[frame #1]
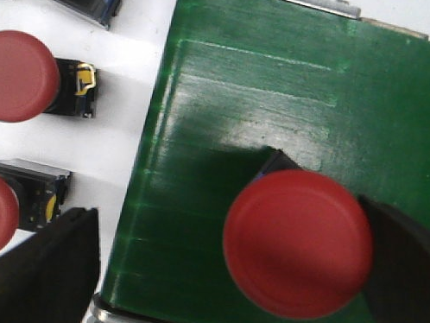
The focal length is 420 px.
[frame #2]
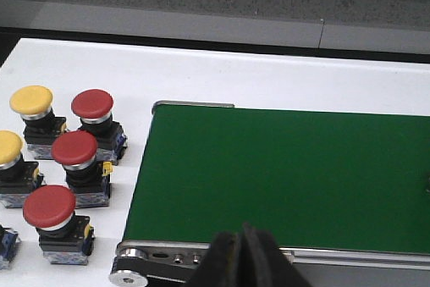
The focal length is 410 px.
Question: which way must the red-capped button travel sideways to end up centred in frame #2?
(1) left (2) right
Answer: 2

